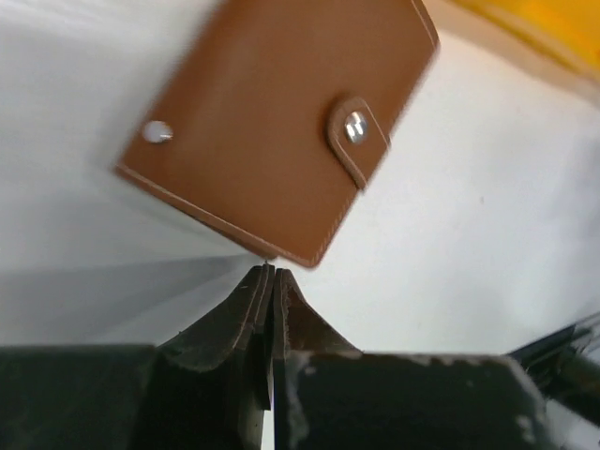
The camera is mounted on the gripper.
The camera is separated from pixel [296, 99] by 5.1 inches.
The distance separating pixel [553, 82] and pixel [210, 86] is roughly 9.4 inches.
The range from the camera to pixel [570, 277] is 16.2 inches.
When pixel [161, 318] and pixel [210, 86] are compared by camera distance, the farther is pixel [161, 318].
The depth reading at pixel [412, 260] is 9.0 inches.
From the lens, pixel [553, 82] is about 10.1 inches away.
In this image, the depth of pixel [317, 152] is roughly 5.6 inches.
